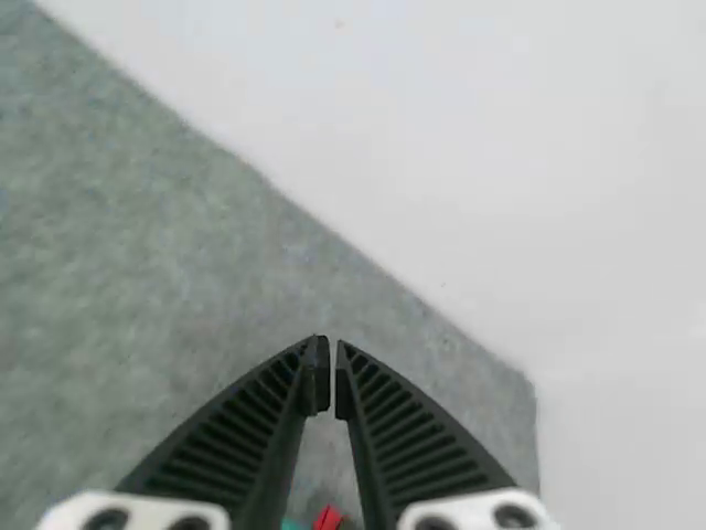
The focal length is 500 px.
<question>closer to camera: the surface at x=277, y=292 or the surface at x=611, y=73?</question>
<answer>The surface at x=611, y=73 is closer.</answer>
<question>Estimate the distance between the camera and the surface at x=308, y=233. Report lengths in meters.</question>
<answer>The surface at x=308, y=233 sits about 0.405 m away.</answer>
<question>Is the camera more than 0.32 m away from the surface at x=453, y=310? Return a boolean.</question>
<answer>true</answer>
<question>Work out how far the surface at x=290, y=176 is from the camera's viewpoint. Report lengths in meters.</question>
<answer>The surface at x=290, y=176 sits about 0.397 m away.</answer>
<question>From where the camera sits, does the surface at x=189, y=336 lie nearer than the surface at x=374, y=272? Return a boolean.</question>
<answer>true</answer>
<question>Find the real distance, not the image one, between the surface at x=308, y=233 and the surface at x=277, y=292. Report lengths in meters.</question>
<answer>The distance is about 0.068 m.</answer>
